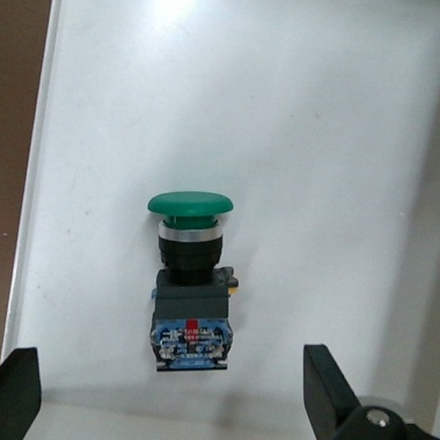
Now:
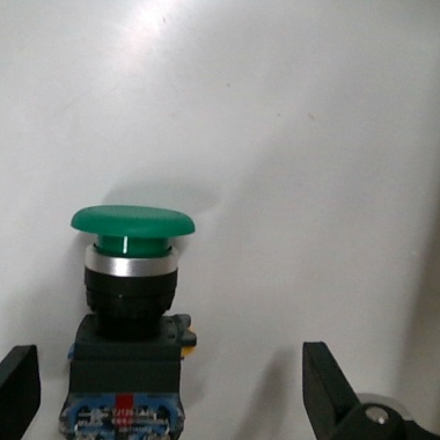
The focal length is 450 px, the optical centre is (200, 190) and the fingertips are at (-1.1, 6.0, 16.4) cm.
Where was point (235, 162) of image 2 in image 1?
[261, 153]
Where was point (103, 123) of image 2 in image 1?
[162, 131]
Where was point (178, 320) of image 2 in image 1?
[225, 270]
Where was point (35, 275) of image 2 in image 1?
[122, 242]
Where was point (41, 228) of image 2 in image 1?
[124, 209]
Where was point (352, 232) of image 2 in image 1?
[352, 200]
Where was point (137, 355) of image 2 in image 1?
[198, 294]
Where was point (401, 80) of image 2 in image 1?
[387, 82]
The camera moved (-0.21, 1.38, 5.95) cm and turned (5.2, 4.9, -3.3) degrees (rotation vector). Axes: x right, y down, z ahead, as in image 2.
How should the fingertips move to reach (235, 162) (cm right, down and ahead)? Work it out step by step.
Match in image 1: (261, 153)
Lens distortion: small
Without the rotation = (261, 153) rotated by (-5.2, -4.9, 3.3) degrees = (223, 196)
Parallax in y = 196 - 162 = 34 px
Pixels from centre = 196 - 190 = 6 px
Depth = (focal length × move down - pixels from centre × move ahead) / parallax = (450 × 1.38 - 6 × 5.95) / 34 = (621 - 35.7) / 34 = 585.3 / 34 = 17.2 cm
Right of the camera = (x - centre x) × depth / focal length = (235 - 200) × 17.2 / 450 = 1.3 cm
Down from the camera = (y - centre y) × depth / focal length = (162 - 190) × 17.2 / 450 = -1.1 cm
From the fingertips = (right, down, depth) - fingertips = (1.3, -1.1, 17.2) - (-1.1, 6.0, 16.4) = (2.4, -7.1, 0.8) cm
Between the fingers? no
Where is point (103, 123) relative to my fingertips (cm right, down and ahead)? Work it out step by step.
Match in image 1: (162, 131)
Lens distortion: small
Without the rotation = (162, 131) rotated by (-5.2, -4.9, 3.3) degrees = (126, 169)
Parallax in y = 169 - 123 = 46 px
Pixels from centre = 169 - 190 = -21 px
Depth = (focal length × move down - pixels from centre × move ahead) / parallax = (450 × 1.38 - (-21) × 5.95) / 46 = (621 - (-124.95)) / 46 = 745.95 / 46 = 16.2 cm
Right of the camera = (x - centre x) × depth / focal length = (103 - 200) × 16.2 / 450 = -3.5 cm
Down from the camera = (y - centre y) × depth / focal length = (123 - 190) × 16.2 / 450 = -2.4 cm
From the fingertips = (right, down, depth) - fingertips = (-3.5, -2.4, 16.2) - (-1.1, 6.0, 16.4) = (-2.4, -8.4, -0.2) cm
Between the fingers? no
